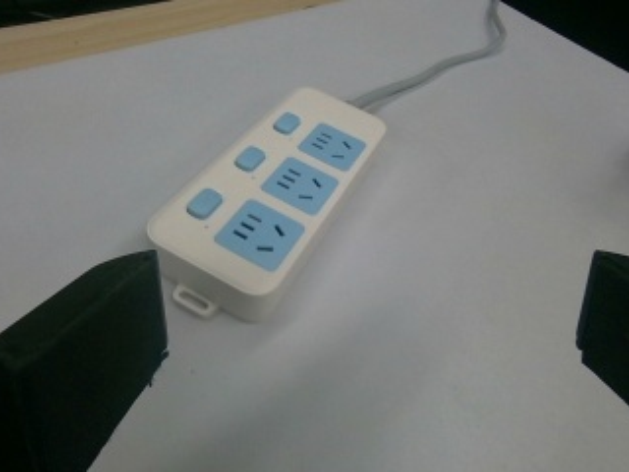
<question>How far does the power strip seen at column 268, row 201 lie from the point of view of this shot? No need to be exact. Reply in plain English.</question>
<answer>That's 23 centimetres.</answer>
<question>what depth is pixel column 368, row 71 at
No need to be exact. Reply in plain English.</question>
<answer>It's 39 centimetres away.</answer>
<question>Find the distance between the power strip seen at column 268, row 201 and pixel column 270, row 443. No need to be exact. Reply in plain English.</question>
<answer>Approximately 12 centimetres.</answer>
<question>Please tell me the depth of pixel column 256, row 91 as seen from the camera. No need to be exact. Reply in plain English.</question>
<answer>It's 34 centimetres away.</answer>
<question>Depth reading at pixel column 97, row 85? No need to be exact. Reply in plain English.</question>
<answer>I'd say 31 centimetres.</answer>
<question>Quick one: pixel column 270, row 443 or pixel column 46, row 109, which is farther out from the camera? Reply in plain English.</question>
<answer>The farther one is pixel column 46, row 109.</answer>
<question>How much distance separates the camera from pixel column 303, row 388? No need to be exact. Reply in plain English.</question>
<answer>Roughly 20 centimetres.</answer>
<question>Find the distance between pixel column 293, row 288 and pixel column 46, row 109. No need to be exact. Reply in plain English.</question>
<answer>It comes to 20 centimetres.</answer>
